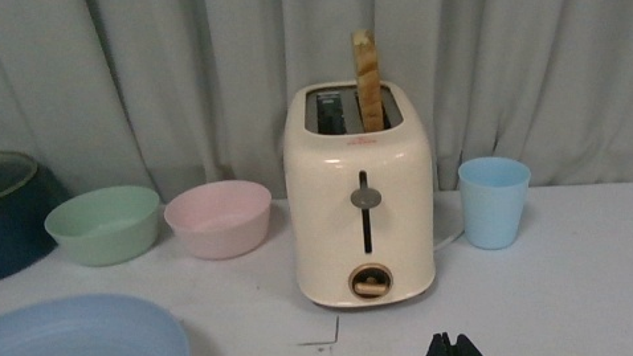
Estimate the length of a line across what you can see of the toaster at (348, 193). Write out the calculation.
Real size: about 12.2 cm
Endpoints: (288, 199), (432, 187)
Apparent size = sqrt((432 - 288)^2 + (199 - 187)^2) = 144 px
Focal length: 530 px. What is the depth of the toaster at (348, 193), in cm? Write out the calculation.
Distance from the camera = focal length * real size / apparent size = 530 * 12.2 / 144 = 44.9 cm
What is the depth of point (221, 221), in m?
0.641
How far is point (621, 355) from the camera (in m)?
0.441
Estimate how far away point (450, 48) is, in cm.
57.8
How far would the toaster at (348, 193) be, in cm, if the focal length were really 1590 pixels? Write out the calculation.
Distance from the camera = focal length * real size / apparent size = 1590 * 12.2 / 144 = 134.7 cm
